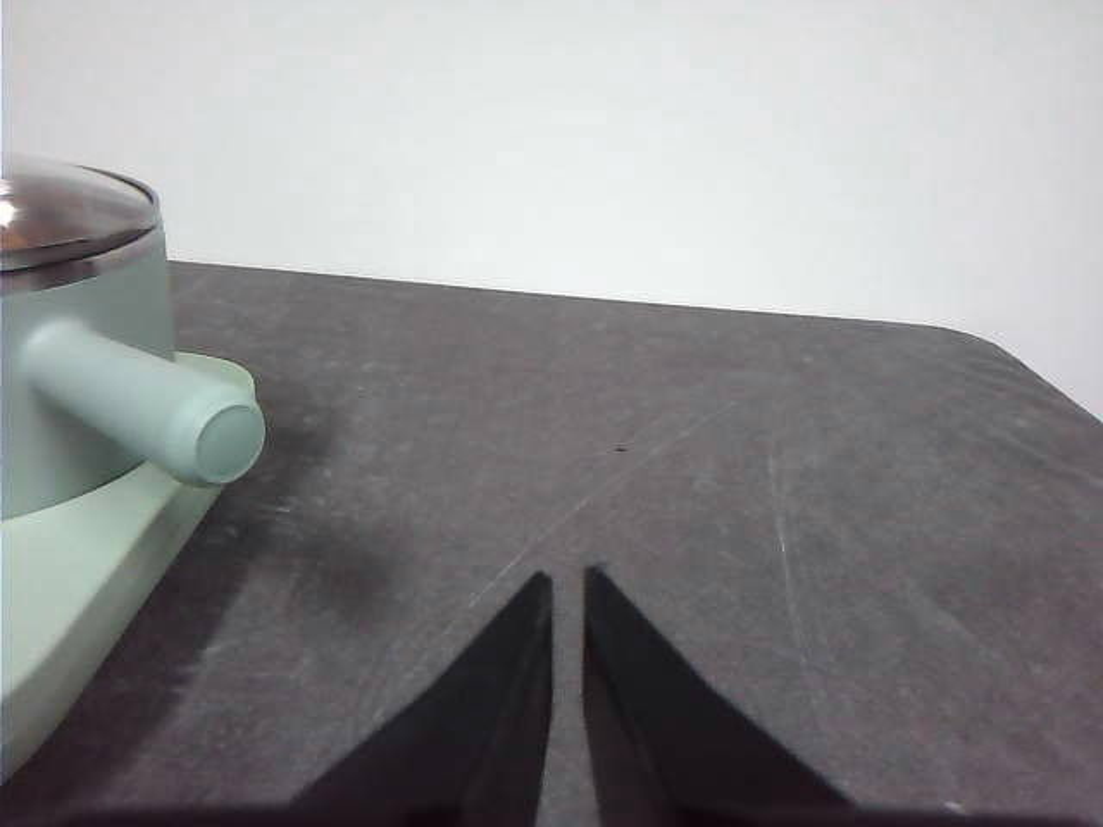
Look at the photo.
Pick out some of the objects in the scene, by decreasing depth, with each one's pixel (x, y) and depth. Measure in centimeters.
- light green tray: [74, 572], 25.1 cm
- light green cooking pot: [116, 441], 23.8 cm

